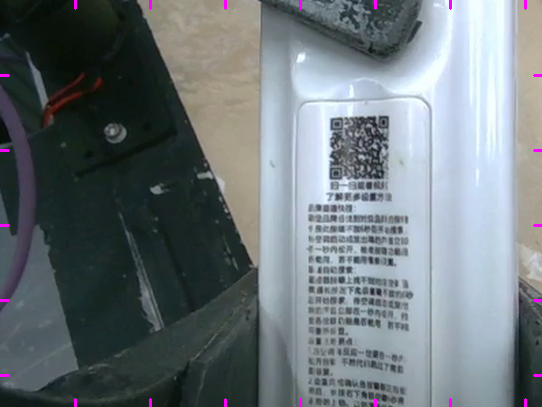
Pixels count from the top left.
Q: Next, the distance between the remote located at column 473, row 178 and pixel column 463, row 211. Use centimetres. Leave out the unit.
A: 0.6
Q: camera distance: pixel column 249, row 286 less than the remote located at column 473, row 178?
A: no
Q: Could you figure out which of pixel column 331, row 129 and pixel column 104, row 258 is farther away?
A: pixel column 104, row 258
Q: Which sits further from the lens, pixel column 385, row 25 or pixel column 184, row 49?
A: pixel column 184, row 49
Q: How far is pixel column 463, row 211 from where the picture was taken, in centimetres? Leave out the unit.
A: 9.8
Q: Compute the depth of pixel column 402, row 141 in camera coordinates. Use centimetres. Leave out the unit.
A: 10.1
